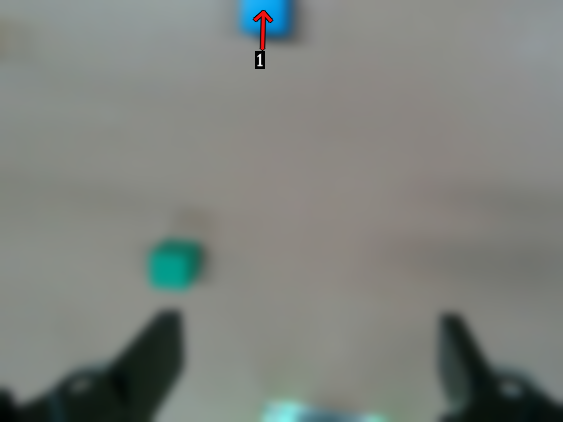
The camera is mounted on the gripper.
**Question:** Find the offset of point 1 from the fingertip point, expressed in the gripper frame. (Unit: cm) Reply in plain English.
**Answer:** That's 7.6 cm left, 19.5 cm up and 35.2 cm forward.

